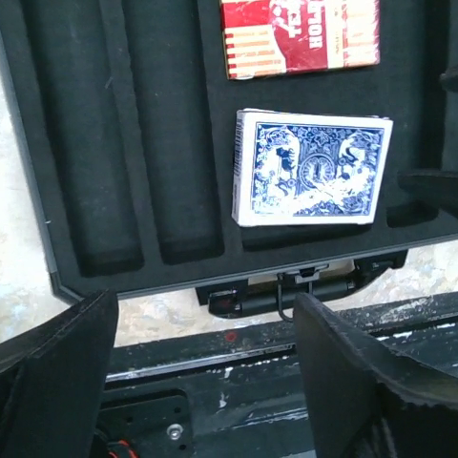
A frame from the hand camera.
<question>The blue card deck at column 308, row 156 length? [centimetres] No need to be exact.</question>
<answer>9 cm</answer>
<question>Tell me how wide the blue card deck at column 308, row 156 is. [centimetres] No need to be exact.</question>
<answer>6 cm</answer>
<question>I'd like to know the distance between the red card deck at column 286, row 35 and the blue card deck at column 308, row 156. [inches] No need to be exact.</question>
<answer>3 in</answer>
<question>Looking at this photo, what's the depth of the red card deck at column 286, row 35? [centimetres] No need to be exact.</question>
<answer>23 cm</answer>
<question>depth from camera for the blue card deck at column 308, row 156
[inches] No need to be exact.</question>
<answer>10 in</answer>
